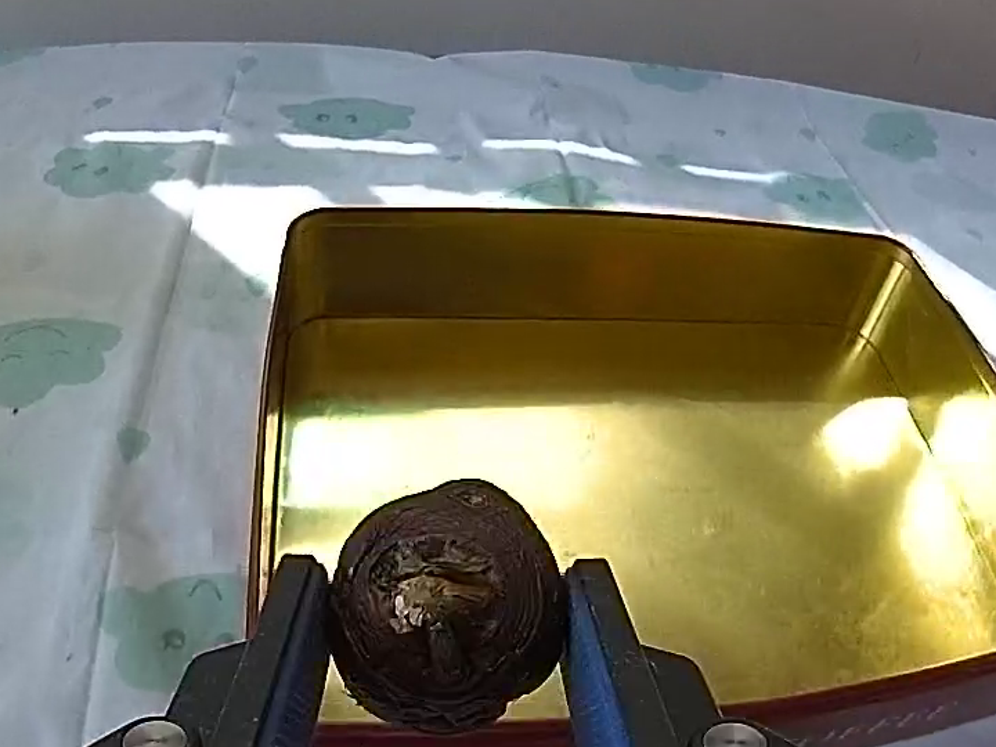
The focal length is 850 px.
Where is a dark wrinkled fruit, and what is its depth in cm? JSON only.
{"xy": [447, 598], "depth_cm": 10.7}
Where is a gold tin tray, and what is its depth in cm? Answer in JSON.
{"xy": [816, 493], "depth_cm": 26.7}
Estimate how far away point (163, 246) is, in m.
0.334
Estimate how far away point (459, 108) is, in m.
0.432
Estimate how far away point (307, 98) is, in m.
0.430
